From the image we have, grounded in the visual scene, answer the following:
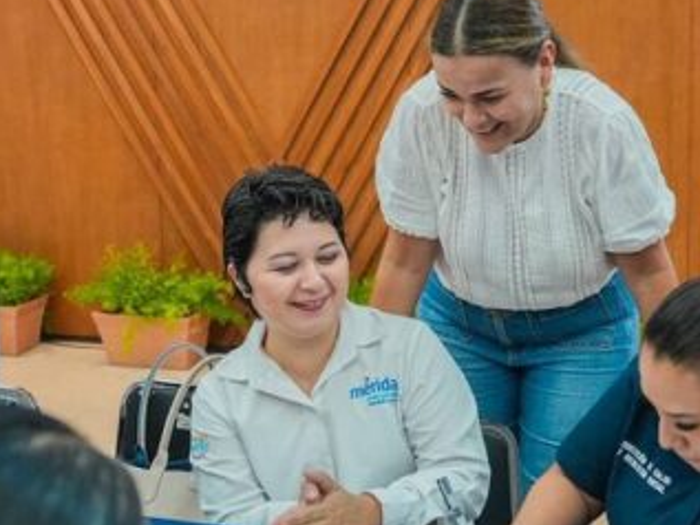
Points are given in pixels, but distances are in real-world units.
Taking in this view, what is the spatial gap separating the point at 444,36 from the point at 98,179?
3.45m

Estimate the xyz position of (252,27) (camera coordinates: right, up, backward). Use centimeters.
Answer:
(-43, 104, -502)

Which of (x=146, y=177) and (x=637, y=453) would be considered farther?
(x=146, y=177)

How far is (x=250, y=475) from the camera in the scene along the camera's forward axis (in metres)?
2.02

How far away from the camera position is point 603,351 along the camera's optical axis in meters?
2.53

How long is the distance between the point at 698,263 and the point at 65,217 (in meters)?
2.90

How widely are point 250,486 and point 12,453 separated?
1.36 meters

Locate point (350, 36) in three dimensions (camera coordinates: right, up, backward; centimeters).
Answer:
(0, 97, -487)

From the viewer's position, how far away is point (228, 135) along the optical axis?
5160 millimetres

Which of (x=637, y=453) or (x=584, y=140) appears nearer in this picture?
(x=637, y=453)

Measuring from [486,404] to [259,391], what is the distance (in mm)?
772

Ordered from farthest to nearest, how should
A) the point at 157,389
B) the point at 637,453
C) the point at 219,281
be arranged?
the point at 219,281
the point at 157,389
the point at 637,453

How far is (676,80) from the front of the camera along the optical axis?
4.46 m

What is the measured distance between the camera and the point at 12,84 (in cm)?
541

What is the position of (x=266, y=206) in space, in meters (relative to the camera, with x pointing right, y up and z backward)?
(-0.15, 0.10, -2.04)

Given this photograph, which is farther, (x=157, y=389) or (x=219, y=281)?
(x=219, y=281)

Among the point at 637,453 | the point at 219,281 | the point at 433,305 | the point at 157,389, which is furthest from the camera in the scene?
the point at 219,281

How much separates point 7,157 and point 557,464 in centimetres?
420

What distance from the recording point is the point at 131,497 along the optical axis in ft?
2.34

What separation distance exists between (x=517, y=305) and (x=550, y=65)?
537 mm

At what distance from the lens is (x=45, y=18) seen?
5.30m

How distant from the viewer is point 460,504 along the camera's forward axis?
1958 mm

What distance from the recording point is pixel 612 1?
14.7ft
